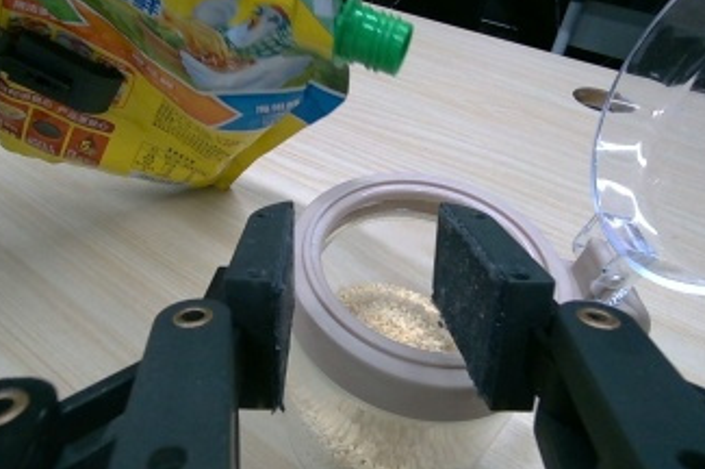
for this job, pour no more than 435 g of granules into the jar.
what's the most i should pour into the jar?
435 g

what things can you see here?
a yellow pouch with a green spout, an open clear jar with grains inside, a clear lid, a wooden-looking table and a black gripper.

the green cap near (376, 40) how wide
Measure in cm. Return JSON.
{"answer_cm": 1.9}

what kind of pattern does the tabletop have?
light wood grain

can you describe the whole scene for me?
a black two-fingered gripper is held over an open clear jar with a pale pinkish rim and some beige granules inside. a colourful, mostly yellow pouch lies behind it on a light wood-look table, and the jar's clear lid is flipped open on the right.

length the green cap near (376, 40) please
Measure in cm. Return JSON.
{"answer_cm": 2.7}

